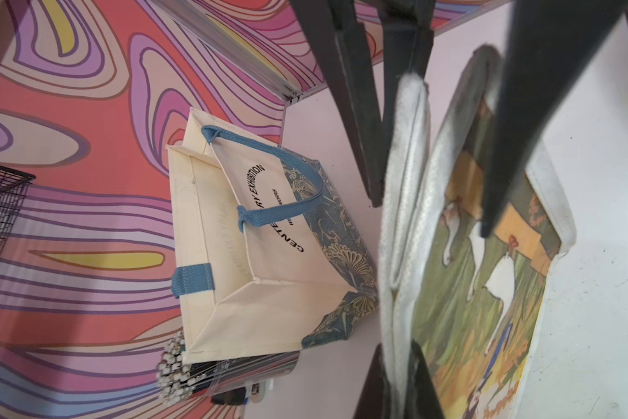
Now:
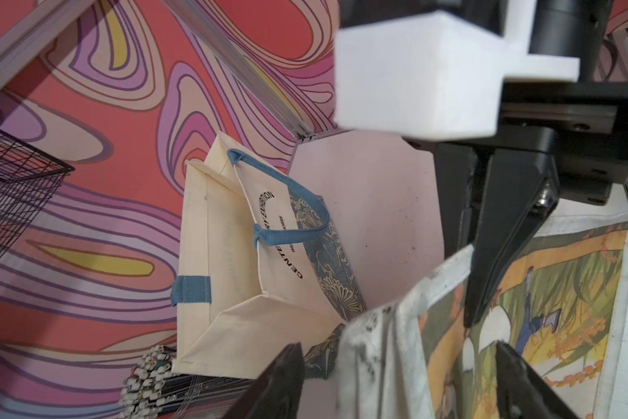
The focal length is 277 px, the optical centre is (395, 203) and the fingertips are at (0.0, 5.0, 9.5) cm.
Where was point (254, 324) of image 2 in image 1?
[258, 306]
